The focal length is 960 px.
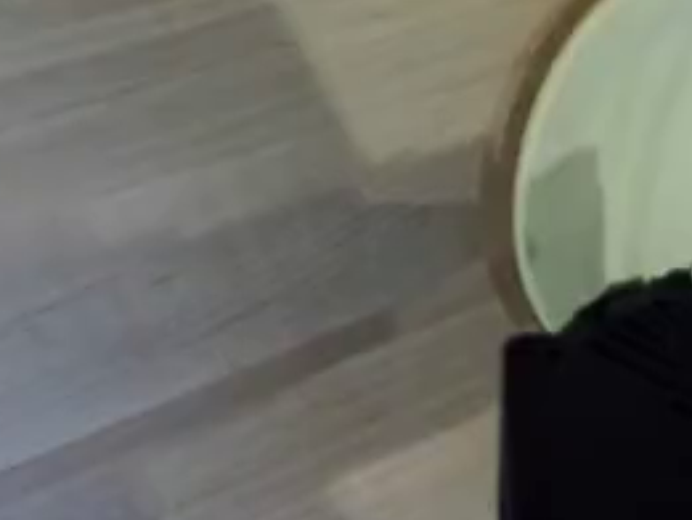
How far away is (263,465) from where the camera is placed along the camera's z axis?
21.9 cm

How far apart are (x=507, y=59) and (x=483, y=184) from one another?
0.029 metres

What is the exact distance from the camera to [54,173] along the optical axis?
0.584 feet

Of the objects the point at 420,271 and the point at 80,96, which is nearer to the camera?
the point at 80,96

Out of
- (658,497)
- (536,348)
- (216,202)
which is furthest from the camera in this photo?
(216,202)

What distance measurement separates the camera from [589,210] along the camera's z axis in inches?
9.23

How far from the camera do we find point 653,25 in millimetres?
223

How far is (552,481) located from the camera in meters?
0.135

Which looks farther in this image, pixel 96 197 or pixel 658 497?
pixel 96 197

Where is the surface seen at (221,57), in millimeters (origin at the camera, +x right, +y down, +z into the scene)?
(-23, -38, 185)

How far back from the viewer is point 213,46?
7.21 inches

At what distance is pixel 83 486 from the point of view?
0.200 meters

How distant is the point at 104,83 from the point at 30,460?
7.2 centimetres

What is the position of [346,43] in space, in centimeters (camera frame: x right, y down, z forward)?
(0.0, -4.4, 19.5)

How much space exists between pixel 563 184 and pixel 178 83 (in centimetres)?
9.5

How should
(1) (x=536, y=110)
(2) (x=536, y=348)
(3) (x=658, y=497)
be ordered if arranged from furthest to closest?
(1) (x=536, y=110) > (2) (x=536, y=348) > (3) (x=658, y=497)

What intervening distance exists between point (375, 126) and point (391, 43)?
0.69 inches

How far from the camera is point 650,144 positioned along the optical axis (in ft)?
0.777

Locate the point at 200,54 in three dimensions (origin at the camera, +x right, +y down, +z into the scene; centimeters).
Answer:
(-2.6, -3.8, 18.3)

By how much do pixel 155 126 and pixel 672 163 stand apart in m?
0.133

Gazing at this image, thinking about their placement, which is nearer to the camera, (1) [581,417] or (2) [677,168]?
(1) [581,417]

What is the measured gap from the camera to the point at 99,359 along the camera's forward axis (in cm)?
19.3

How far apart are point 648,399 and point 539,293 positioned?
8.6 centimetres
